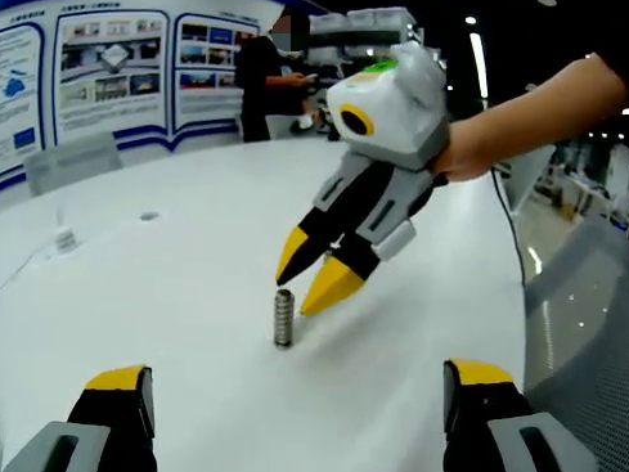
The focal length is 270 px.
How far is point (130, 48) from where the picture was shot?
1.327m

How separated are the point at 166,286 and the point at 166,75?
7.265ft

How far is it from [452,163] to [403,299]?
0.165 metres

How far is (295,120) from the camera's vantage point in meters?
1.562

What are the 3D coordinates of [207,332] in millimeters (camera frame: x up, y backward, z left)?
(-90, -227, 98)

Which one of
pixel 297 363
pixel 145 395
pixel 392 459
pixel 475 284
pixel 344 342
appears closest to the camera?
pixel 145 395

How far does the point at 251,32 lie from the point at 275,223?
270.4 centimetres

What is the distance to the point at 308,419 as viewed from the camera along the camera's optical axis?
163mm

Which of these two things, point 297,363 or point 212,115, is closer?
point 297,363

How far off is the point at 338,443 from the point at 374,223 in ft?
0.514

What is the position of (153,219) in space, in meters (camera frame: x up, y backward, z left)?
(0.032, -0.432, 0.290)

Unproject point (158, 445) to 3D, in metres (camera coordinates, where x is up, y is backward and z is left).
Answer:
(-0.144, -0.121, 0.103)

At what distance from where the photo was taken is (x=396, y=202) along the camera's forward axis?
0.183m

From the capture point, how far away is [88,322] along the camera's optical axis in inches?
7.95

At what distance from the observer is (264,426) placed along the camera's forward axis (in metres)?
0.154

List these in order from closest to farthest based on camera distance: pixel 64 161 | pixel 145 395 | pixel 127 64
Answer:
pixel 145 395 < pixel 64 161 < pixel 127 64

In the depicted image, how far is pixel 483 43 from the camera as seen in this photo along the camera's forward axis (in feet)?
10.278

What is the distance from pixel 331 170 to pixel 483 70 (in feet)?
15.303

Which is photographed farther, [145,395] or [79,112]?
[79,112]

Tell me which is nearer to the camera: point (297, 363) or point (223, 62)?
point (297, 363)

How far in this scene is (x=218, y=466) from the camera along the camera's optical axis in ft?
0.394

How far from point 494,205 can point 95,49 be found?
2.449 m

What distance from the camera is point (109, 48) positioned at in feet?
3.910
